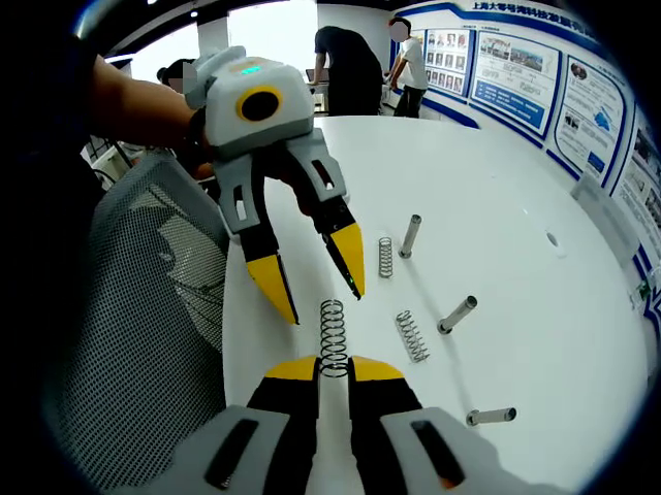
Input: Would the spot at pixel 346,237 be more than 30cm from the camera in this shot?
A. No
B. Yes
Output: A.
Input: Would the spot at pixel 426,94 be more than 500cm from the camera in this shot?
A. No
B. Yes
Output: A.
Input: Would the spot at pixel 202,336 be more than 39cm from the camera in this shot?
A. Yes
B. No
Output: B.
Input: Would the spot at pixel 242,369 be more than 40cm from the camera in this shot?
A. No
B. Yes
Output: A.
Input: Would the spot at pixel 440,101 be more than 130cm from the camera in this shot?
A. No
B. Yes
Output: B.
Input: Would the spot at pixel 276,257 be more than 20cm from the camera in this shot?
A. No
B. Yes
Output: A.
